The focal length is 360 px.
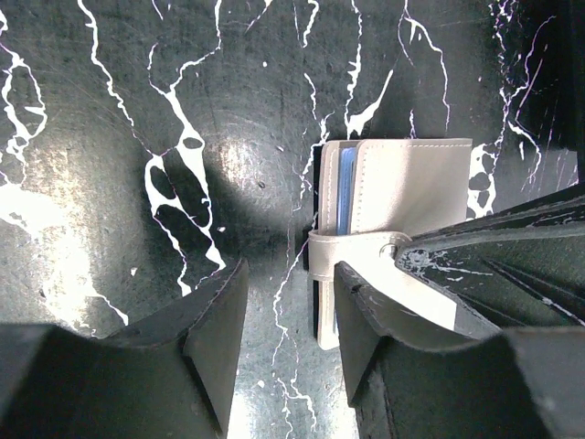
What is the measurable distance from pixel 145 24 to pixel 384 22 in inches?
4.00

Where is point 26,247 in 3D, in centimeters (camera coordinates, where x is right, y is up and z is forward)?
(-9.7, -0.9, 12.9)

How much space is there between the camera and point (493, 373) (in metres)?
0.038

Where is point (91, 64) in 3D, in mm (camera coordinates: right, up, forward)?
(-71, 56, 124)

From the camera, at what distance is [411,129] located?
178mm

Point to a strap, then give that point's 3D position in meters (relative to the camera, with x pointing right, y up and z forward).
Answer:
(321,256), at (0.013, -0.015, 0.164)

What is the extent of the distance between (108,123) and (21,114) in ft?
0.087

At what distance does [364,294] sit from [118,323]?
105 mm

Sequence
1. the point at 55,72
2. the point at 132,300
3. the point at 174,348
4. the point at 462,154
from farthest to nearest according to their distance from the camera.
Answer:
the point at 462,154, the point at 132,300, the point at 55,72, the point at 174,348

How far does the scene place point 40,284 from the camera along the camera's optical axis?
0.133 m

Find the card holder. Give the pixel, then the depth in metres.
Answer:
(411,187), 0.167 metres

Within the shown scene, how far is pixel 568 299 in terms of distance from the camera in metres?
0.122

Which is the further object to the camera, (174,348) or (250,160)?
(250,160)

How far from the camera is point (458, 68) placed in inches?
7.07

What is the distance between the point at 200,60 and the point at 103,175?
5.7cm

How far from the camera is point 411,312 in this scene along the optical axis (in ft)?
0.304

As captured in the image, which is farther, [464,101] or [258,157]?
[464,101]

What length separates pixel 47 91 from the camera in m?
0.121

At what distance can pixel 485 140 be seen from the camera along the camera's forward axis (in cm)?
19.7
